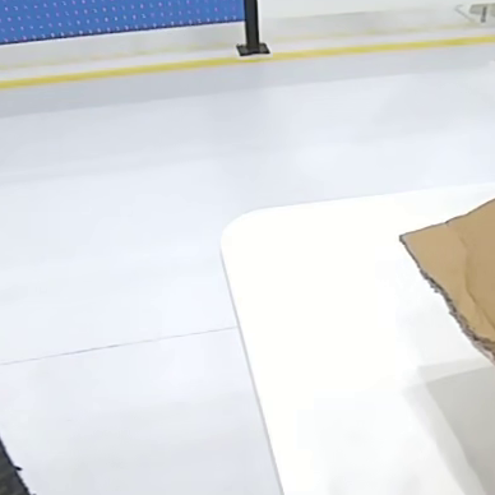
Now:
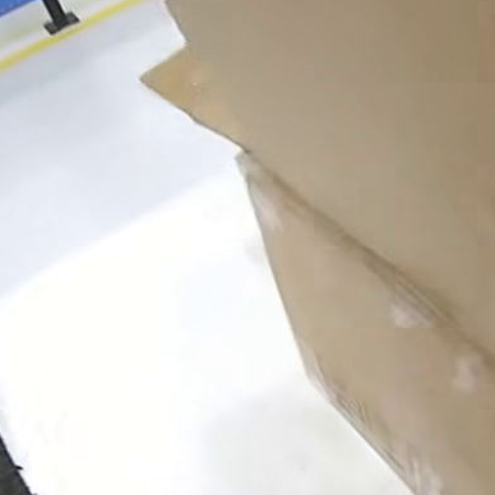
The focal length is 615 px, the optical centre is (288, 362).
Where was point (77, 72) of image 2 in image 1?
[254, 93]
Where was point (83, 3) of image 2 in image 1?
[278, 39]
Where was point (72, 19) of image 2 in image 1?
[263, 49]
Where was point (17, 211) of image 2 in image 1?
[162, 188]
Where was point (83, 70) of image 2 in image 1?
[260, 94]
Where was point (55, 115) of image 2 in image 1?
[222, 121]
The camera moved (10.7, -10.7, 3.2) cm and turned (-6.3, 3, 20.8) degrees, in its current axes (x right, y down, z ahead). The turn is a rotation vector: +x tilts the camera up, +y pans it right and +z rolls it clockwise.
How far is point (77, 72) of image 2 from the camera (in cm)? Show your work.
In image 1: (254, 93)
Lens distortion: too large to triangulate
Estimated depth ≈ 224.7 cm
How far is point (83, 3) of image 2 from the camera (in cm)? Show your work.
In image 1: (278, 39)
Lens distortion: too large to triangulate
Estimated depth ≈ 254.6 cm
